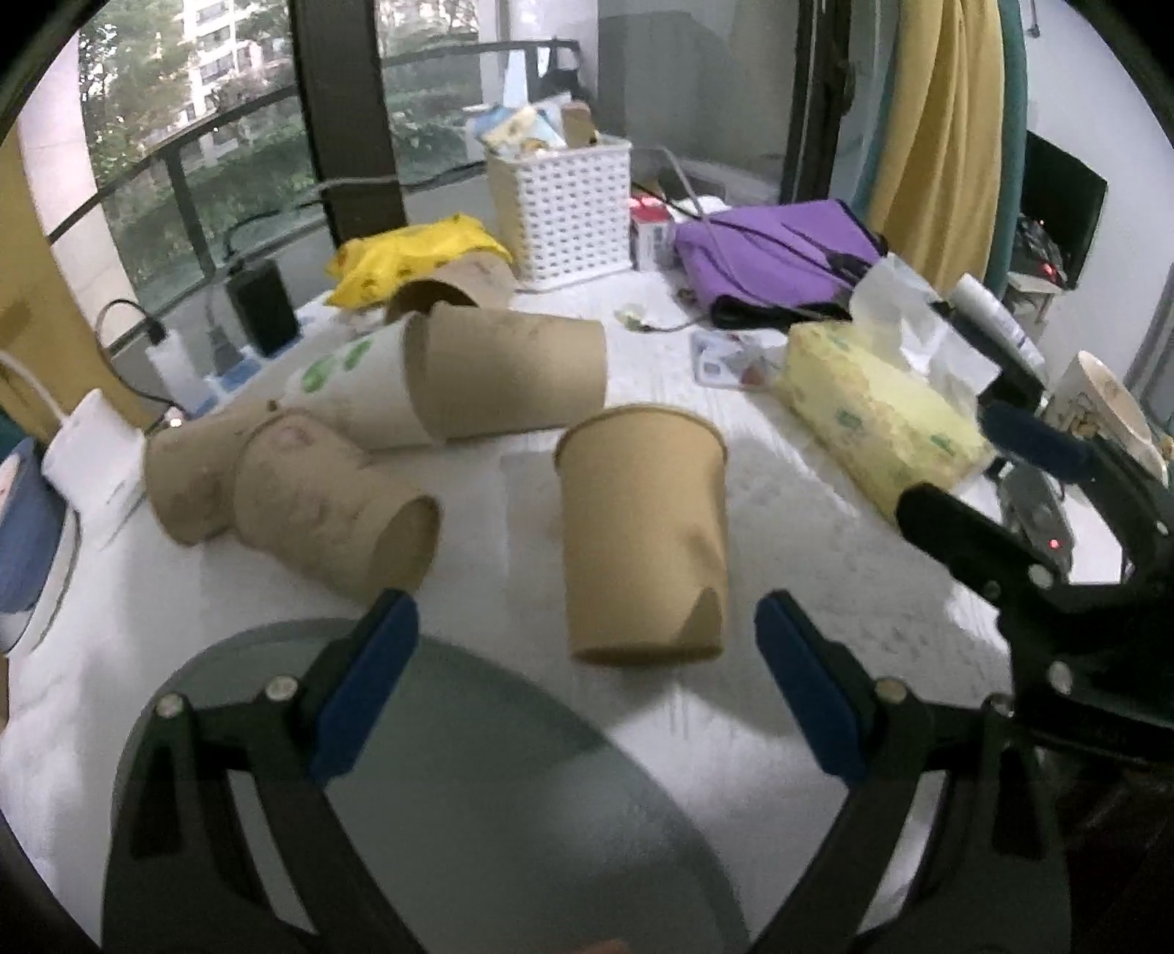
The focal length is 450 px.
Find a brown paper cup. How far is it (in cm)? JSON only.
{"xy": [643, 539], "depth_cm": 13.6}
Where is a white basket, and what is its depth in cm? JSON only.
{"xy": [565, 210], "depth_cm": 29.9}
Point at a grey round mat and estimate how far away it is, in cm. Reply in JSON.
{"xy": [469, 808], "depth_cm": 12.7}
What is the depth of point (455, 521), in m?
0.21
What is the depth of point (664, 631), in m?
0.12
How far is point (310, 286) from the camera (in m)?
0.39
